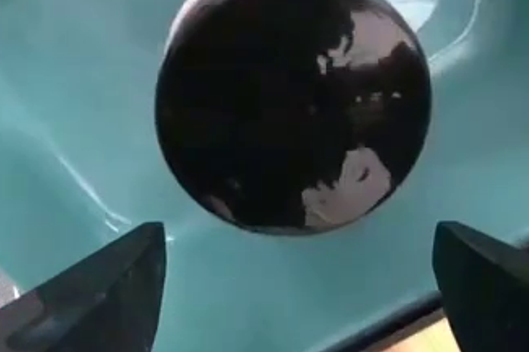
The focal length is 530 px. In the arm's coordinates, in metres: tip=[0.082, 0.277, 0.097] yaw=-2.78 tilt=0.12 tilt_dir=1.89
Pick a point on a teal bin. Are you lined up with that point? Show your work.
Teal bin: pixel (34, 55)
Spot straight below the gripper: (285, 77)
Offset right in the image ≈ -0.091 m
Offset up in the image ≈ 0.010 m
Image right, in the arm's axes = (cos(yaw), sin(yaw)) = (cos(-2.78), sin(-2.78)) = (-0.935, -0.354)
Image up, in the arm's axes = (-sin(yaw), cos(yaw)) = (0.354, -0.935)
Move = offset right · image right + offset up · image up = -0.091 · (-0.935, -0.354) + 0.010 · (0.354, -0.935) = (0.089, 0.023) m
Target = tip + move = (0.082, 0.277) + (0.089, 0.023) = (0.171, 0.300) m
Distance to move = √(0.089² + 0.023²) = 0.092 m
Lined up (within 0.02 m)? 0.092 ≥ 0.02, so no
